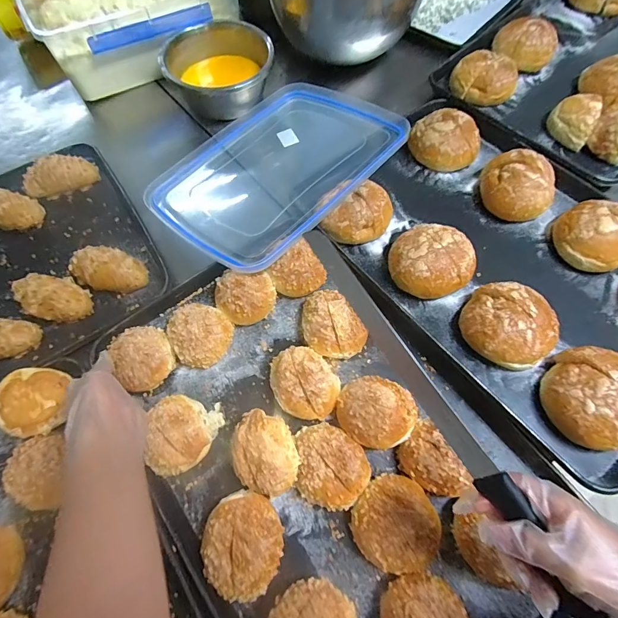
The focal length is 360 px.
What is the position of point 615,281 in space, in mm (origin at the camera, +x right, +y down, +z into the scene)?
(460, -42, 559)

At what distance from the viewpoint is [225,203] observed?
2.075 ft

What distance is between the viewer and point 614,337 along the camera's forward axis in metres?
0.529

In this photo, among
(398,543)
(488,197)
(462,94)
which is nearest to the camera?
(398,543)

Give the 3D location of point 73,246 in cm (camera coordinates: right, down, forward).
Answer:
(-41.3, -11.0, 62.4)

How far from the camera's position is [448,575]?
1.364ft

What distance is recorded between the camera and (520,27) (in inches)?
28.47

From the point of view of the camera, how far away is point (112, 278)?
1.827 feet

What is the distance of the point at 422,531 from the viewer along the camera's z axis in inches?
15.53

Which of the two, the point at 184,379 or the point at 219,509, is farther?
the point at 184,379

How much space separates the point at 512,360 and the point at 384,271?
8.30 inches

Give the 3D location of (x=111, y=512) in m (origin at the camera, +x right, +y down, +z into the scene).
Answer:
(-0.151, 0.155, 0.274)

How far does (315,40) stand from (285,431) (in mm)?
738

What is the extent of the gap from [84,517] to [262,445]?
0.620 ft

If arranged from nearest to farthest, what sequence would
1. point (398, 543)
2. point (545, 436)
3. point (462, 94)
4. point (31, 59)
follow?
1. point (398, 543)
2. point (545, 436)
3. point (462, 94)
4. point (31, 59)

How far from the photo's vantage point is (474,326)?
1.600 ft

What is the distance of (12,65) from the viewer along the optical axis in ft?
2.735

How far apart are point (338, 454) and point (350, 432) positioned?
0.116 feet

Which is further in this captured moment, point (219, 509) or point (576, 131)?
point (576, 131)

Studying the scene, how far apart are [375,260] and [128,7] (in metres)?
0.708

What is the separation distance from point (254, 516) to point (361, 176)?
50.9cm

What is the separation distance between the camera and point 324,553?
42.8 centimetres

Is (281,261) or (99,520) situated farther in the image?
(281,261)
